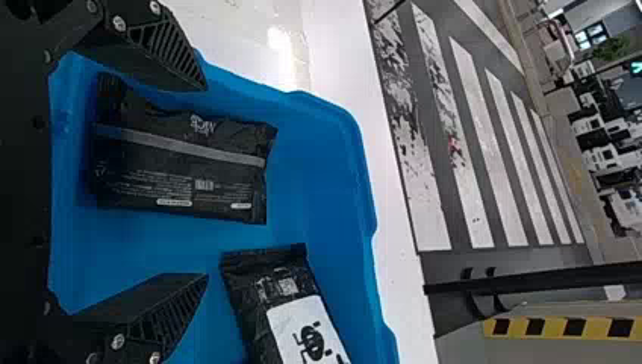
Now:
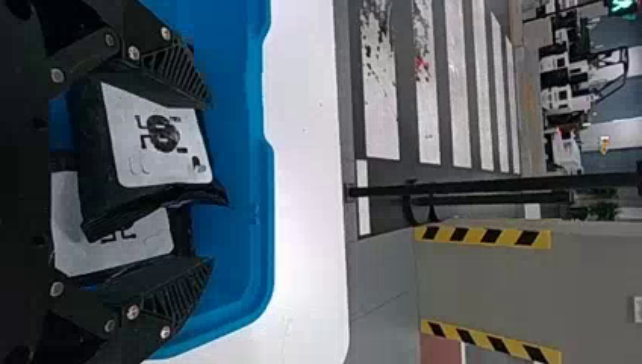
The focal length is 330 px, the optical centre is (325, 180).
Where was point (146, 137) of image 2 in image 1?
[304, 352]
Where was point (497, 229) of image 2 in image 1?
[579, 318]
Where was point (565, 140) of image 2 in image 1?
[626, 200]
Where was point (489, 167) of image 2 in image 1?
[548, 242]
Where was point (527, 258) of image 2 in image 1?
[628, 351]
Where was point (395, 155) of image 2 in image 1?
[447, 245]
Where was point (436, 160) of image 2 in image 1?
[489, 243]
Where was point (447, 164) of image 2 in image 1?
[501, 245]
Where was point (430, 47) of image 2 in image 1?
[460, 134]
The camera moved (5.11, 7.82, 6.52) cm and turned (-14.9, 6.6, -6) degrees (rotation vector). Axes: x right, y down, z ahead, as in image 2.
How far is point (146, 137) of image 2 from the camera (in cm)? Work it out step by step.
Same point in image 1: (304, 352)
Lens distortion: small
Without the rotation = (304, 352) rotated by (14.9, -6.6, 6) degrees = (257, 251)
Disparity in y = 251 - 137 = 114 px
Pixels from centre = 251 - 180 = 71 px
Depth = (focal length * move down - pixels from centre * move ahead) / disparity = (330 * 7.82 - 71 * 6.52) / 114 = (2580.6 - 462.92) / 114 = 2117.68 / 114 = 18.6 cm
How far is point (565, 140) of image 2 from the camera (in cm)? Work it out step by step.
Same point in image 1: (626, 200)
Lens distortion: small
Without the rotation = (626, 200) rotated by (14.9, -6.6, 6) degrees = (565, 143)
Disparity in y = 143 - 140 = 3 px, too small to triangulate
Depth ≈ 564.3 cm
